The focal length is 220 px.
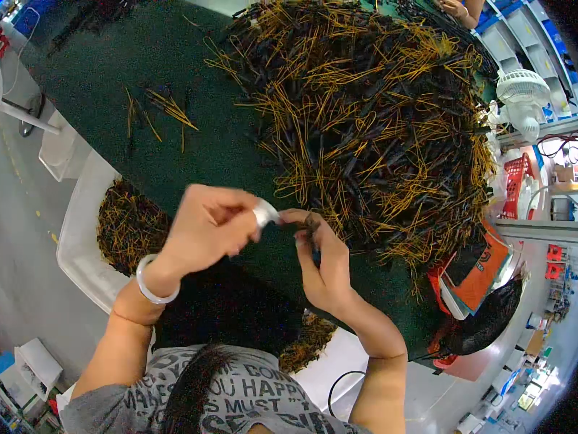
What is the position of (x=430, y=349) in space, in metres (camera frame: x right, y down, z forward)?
(0.356, 0.325, 0.390)

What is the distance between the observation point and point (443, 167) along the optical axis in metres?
0.256

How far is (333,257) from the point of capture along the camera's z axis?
235mm

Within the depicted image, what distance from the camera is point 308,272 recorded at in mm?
245

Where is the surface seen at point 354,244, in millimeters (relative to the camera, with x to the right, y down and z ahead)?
(112, 46, 367)

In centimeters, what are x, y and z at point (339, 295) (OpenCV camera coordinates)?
(6.0, 9.3, 24.7)

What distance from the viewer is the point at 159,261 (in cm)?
20.2

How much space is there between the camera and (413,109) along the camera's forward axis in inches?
9.35

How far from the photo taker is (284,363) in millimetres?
1100

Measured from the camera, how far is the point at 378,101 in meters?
0.250

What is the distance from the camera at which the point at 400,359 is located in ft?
0.935

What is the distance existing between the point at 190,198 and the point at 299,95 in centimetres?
23.9

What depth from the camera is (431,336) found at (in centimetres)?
39.1
